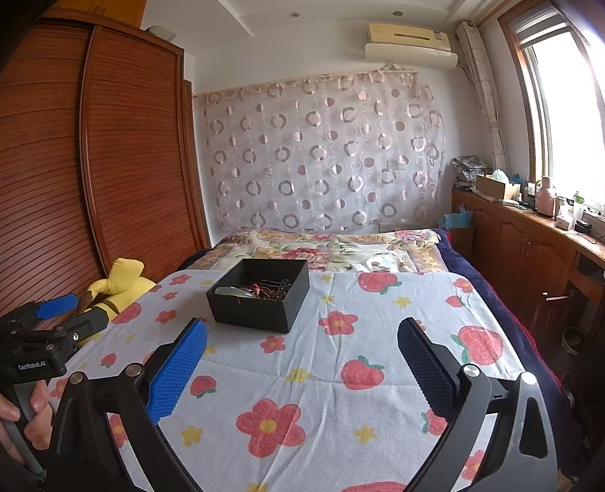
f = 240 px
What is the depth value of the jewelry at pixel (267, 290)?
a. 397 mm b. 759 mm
a
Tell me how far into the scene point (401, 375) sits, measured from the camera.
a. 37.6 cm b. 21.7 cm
b
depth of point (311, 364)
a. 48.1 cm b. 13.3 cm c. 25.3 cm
c
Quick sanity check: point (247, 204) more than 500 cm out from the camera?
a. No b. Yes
a
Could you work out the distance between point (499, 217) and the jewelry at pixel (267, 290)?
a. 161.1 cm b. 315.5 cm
a
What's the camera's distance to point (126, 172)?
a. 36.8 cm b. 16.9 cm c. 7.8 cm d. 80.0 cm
d
